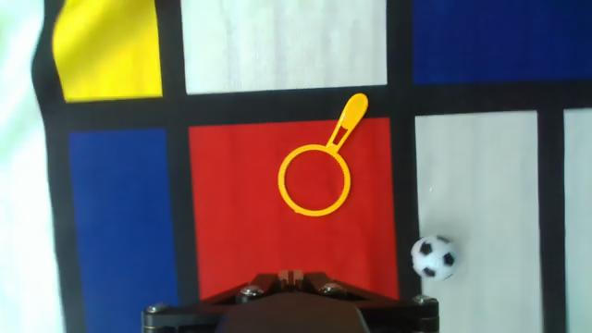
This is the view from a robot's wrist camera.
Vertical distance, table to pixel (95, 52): 0.000 m
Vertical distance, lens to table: 0.356 m
